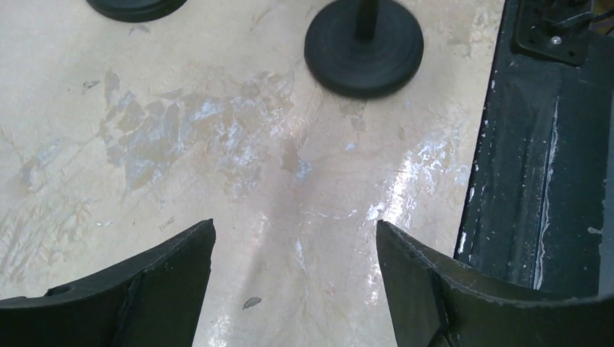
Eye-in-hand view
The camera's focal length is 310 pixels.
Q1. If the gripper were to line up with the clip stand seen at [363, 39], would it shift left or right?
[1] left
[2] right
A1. [2]

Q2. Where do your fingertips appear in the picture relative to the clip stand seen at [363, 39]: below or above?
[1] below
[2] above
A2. [1]

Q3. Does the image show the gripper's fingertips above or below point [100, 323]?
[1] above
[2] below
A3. [1]

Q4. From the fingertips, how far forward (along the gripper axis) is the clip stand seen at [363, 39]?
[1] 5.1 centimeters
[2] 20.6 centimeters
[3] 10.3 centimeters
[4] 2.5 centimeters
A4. [2]

